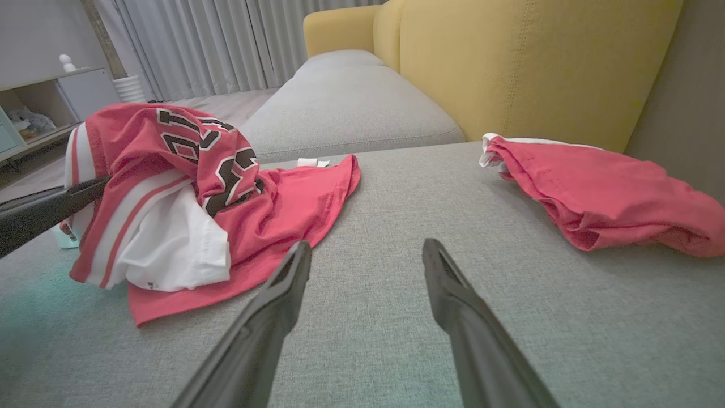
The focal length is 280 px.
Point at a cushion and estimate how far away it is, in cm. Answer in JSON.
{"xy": [351, 109], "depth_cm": 66.6}
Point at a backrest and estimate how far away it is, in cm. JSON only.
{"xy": [537, 68], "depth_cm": 46.6}
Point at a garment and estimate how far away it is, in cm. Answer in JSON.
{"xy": [167, 151], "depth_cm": 21.5}
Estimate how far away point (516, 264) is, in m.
0.204
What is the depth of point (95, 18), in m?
2.305
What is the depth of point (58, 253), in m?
0.255
